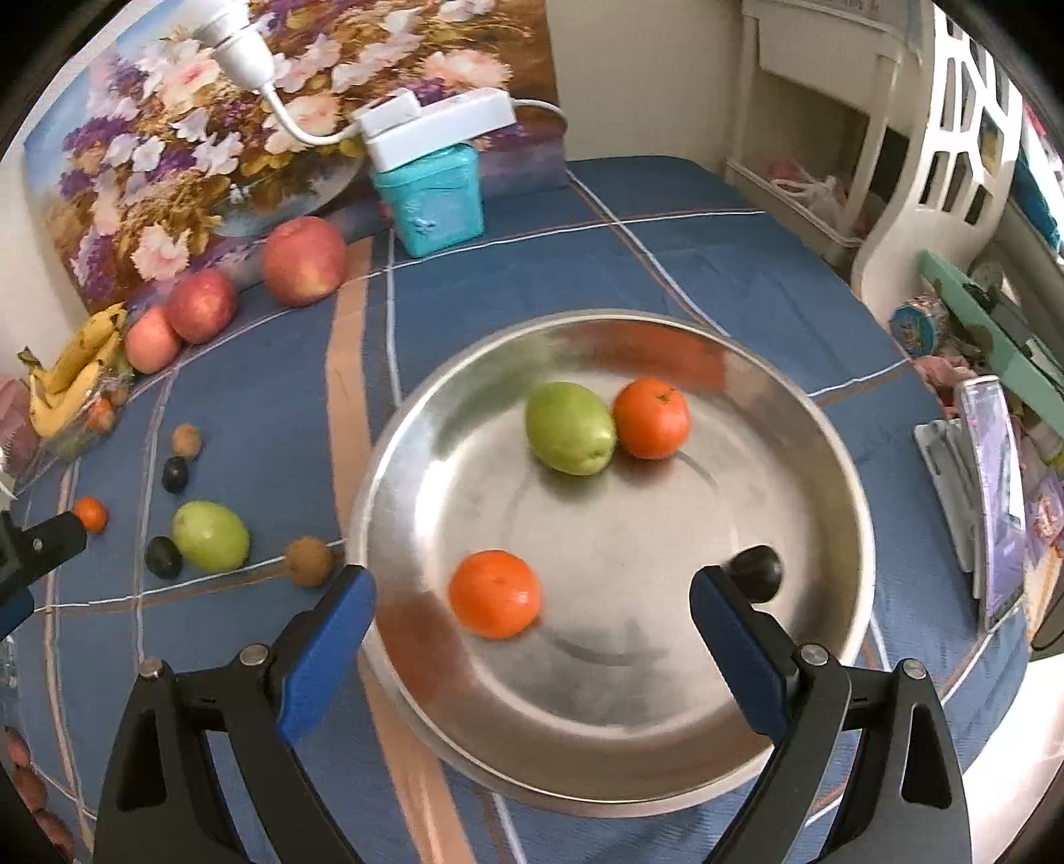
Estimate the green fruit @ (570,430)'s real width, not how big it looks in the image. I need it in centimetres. 4.0 centimetres
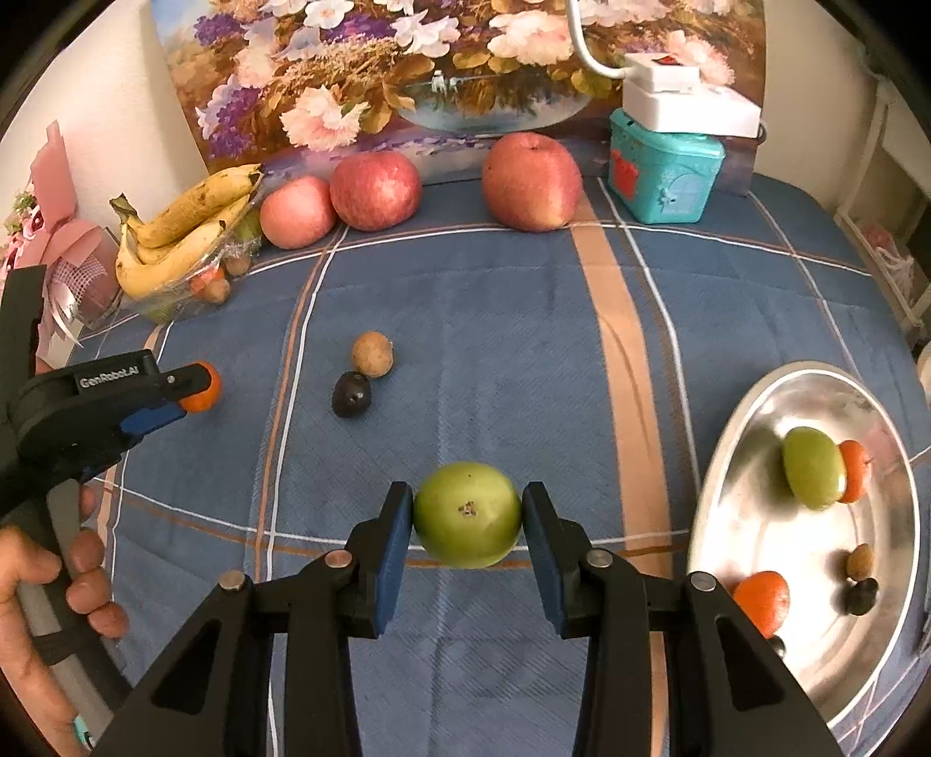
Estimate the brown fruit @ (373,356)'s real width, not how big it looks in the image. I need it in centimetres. 2.3 centimetres
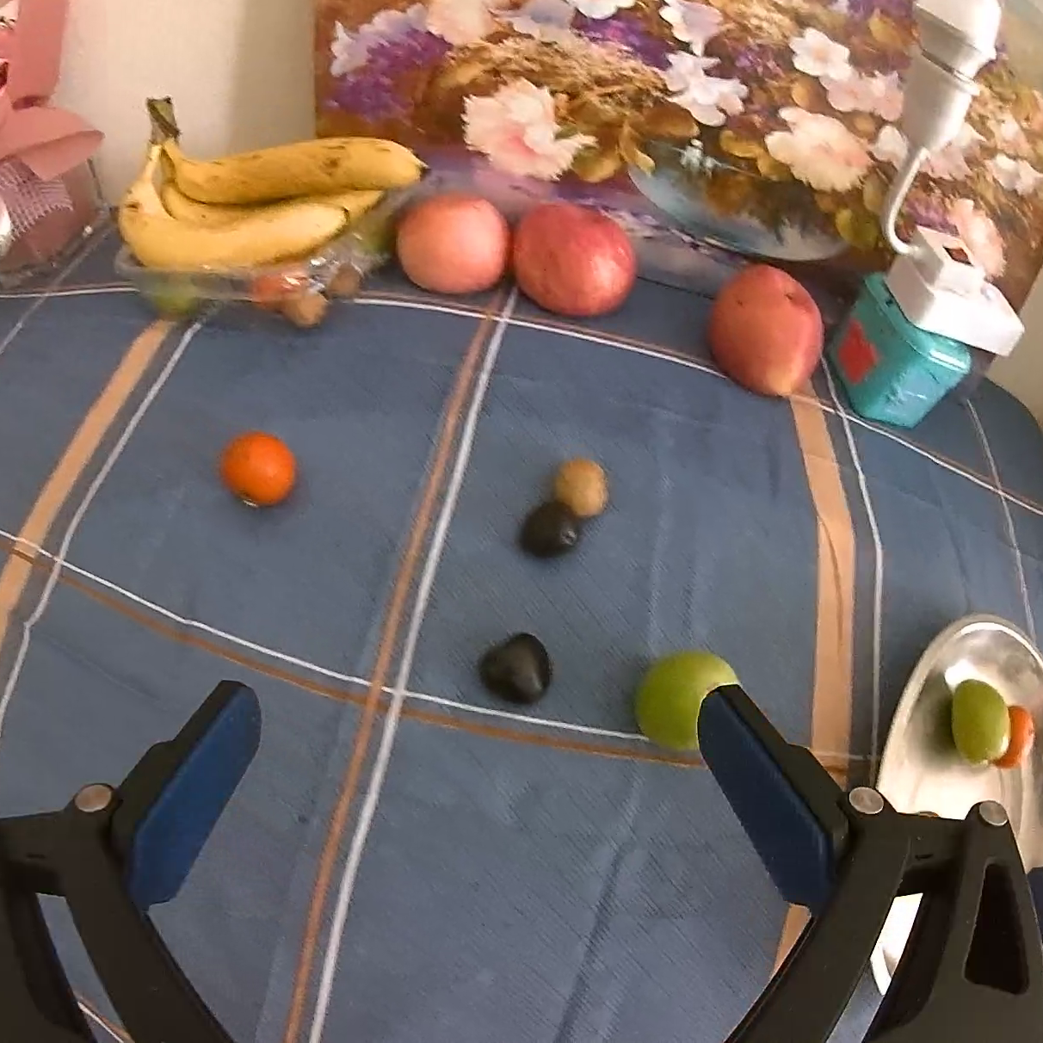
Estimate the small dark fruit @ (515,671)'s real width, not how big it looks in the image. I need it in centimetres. 2.6 centimetres
